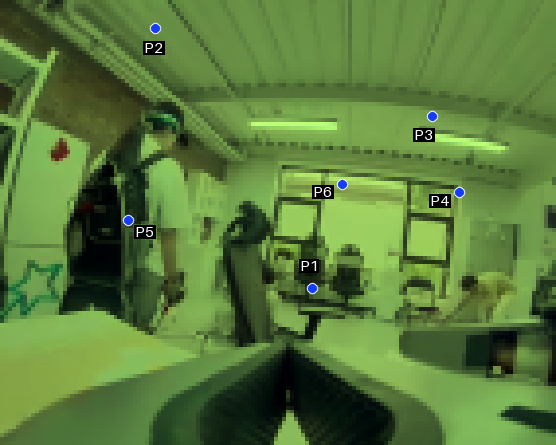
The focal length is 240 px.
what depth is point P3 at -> ~2.6 m
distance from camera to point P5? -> ~0.8 m
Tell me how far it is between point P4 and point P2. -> ~5.0 m
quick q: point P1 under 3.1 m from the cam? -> No
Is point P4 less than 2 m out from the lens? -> No
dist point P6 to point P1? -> ~1.9 m
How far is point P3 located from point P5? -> ~3.4 m
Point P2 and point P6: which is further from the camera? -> Point P6
